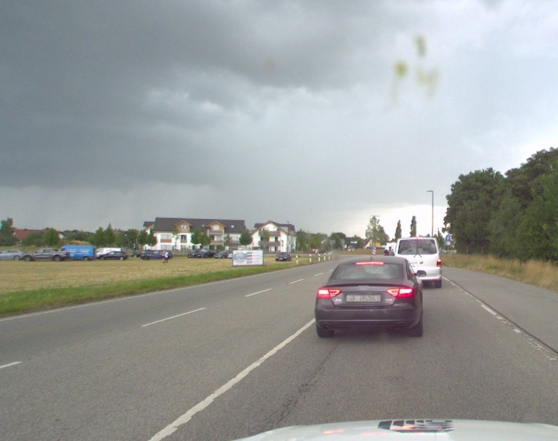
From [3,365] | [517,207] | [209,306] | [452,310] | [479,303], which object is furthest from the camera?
[517,207]

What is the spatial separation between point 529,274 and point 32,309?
67.7 feet

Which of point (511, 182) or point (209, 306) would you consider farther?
point (511, 182)

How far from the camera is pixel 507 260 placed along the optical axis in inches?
1188

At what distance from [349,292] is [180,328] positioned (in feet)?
14.2

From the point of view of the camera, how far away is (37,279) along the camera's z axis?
39.9 metres

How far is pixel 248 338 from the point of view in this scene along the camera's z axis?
824 cm

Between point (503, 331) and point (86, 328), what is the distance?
8295 millimetres

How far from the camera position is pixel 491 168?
64803mm

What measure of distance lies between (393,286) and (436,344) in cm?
112

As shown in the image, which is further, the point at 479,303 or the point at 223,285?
the point at 223,285

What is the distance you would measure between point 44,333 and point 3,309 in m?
4.71

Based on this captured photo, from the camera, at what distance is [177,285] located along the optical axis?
72.8ft

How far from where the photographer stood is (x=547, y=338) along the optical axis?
21.4 ft

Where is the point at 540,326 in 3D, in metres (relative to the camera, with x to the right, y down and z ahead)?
(4.95, 1.99, 7.68)

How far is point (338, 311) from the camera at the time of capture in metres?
7.03

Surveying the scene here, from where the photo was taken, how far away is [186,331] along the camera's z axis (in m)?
9.44

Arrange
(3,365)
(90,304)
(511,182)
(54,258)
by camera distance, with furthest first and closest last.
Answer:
(54,258), (511,182), (90,304), (3,365)

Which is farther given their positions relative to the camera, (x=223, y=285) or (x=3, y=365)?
(x=223, y=285)

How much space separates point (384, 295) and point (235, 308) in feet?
21.6

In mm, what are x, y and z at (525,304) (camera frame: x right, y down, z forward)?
(6594, 2229, 10945)

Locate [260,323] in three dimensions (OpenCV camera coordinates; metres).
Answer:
(-0.27, 2.12, 9.77)

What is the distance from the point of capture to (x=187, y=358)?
710 cm
